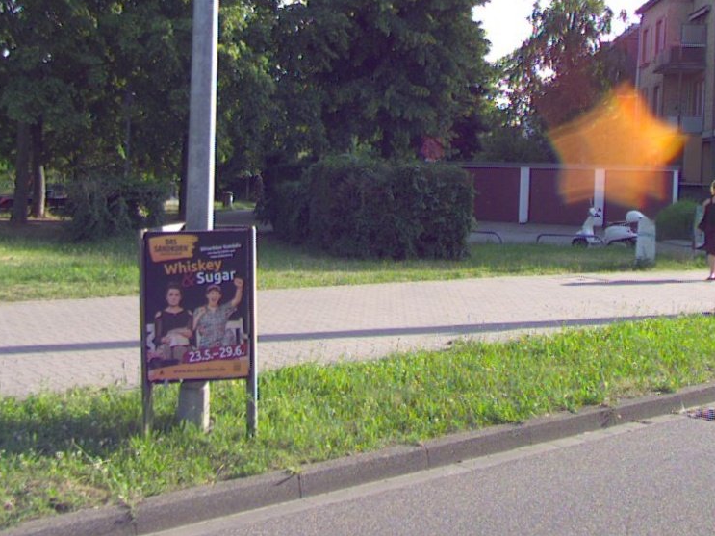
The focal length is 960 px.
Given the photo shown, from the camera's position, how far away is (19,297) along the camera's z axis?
34.1 feet

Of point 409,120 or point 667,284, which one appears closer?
point 667,284

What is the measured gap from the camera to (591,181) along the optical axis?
37.9 meters

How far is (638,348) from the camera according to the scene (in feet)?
29.9

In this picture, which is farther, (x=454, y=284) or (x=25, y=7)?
(x=25, y=7)

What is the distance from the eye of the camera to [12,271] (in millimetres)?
12195

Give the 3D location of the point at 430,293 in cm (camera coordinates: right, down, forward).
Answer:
(94, 30, 1265)

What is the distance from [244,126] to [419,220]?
6336mm

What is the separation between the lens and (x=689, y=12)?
5545cm

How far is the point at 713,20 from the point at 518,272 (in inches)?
1668

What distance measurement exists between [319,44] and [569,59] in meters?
31.5

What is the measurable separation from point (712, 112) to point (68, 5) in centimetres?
4009

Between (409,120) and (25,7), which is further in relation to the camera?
(409,120)

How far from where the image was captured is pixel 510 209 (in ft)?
127

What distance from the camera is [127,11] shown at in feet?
76.0

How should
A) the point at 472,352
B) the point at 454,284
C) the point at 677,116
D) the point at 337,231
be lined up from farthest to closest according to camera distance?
the point at 677,116
the point at 337,231
the point at 454,284
the point at 472,352

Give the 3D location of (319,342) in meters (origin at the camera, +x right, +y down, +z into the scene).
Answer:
(-0.35, 0.64, 8.65)

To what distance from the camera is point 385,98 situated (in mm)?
24676

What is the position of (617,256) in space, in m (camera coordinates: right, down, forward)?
(5.39, -0.25, 20.42)

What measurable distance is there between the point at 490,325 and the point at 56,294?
4840 mm

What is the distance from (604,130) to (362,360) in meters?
53.7

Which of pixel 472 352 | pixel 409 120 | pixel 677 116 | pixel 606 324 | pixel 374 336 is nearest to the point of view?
pixel 472 352

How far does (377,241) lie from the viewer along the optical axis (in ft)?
61.0
